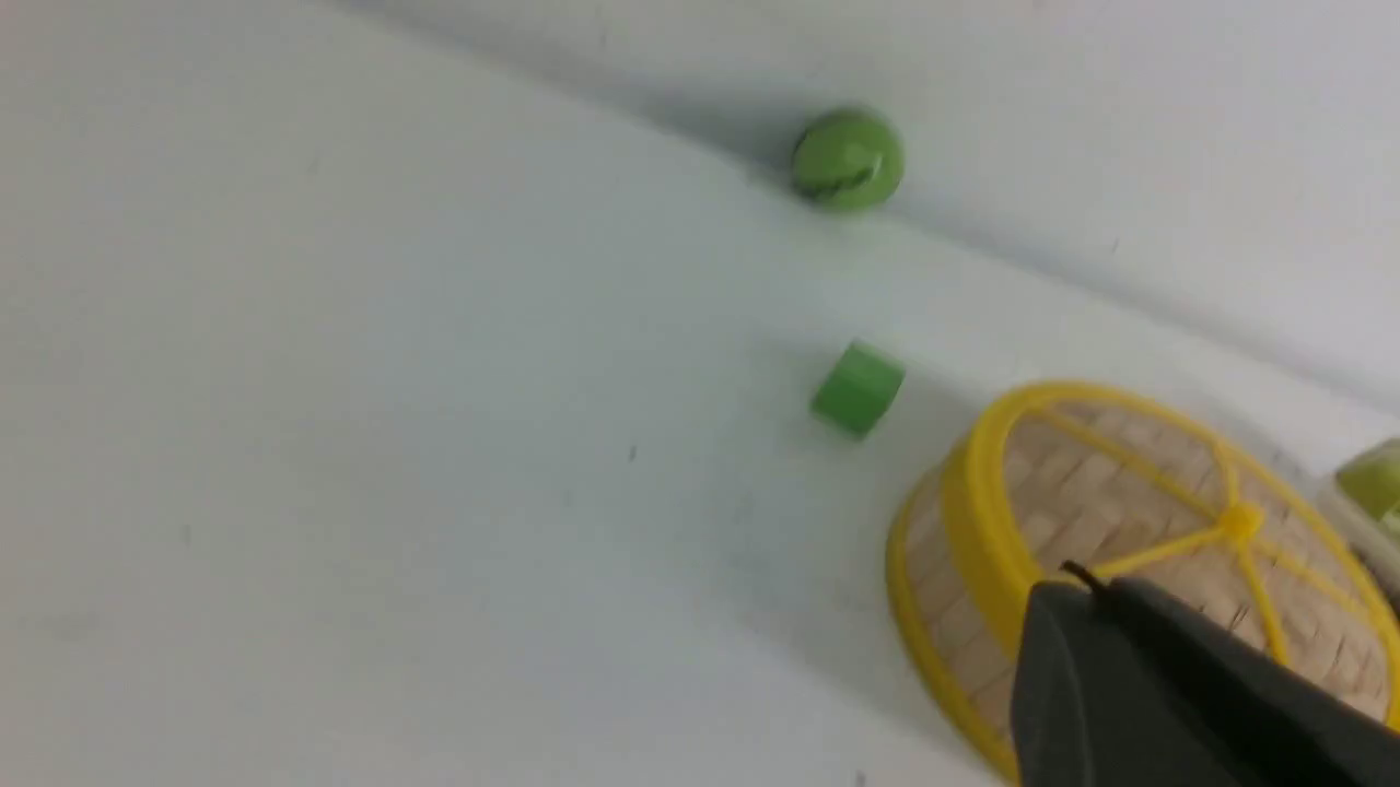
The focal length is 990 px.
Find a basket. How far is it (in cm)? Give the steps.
Position in the image: (952, 623)
Opposite edges: (890, 604), (1343, 538)
Apparent size = sqrt((1343 - 890)^2 + (604 - 538)^2) = 458 px
Real size: about 22.3 cm
Depth = focal length * real size / apparent size = 990 * 22.3 / 458 = 48.2 cm
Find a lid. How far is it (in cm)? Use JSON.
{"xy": [1148, 504], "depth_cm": 46.1}
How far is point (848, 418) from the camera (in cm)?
57.6
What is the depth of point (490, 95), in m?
0.71
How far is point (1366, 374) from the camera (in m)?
0.79
